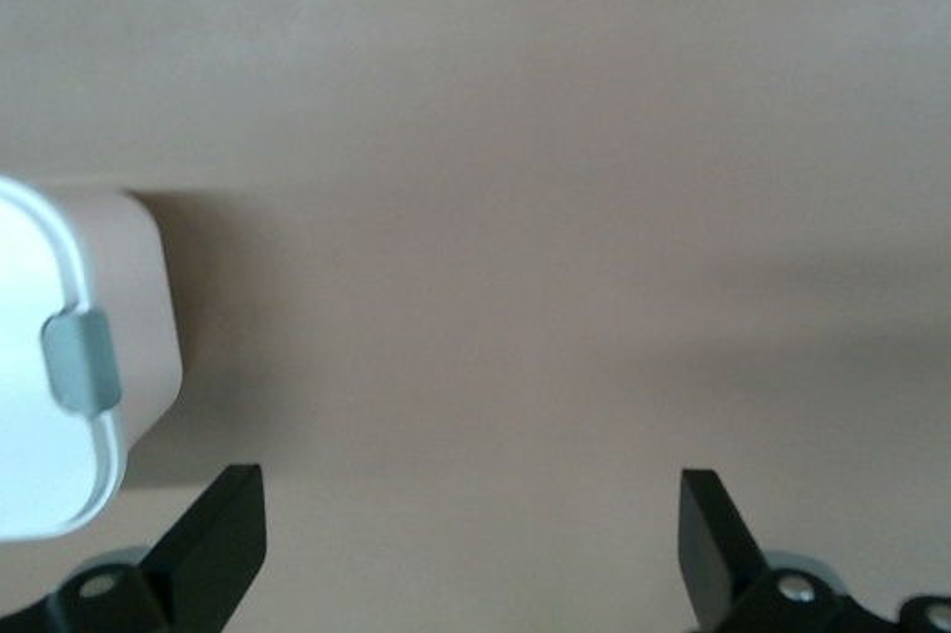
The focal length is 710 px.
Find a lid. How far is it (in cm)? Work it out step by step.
Location: (30, 387)
Endpoints: (31, 188), (31, 537)
Size in the image = 537 - 188 = 349 px
Actual size: about 22.6 cm
Distance from the camera = focal length * actual size / size in the image = 710 * 22.6 / 349 = 46.0 cm
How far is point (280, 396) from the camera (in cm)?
59.4
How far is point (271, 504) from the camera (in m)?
0.612
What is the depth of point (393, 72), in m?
0.544
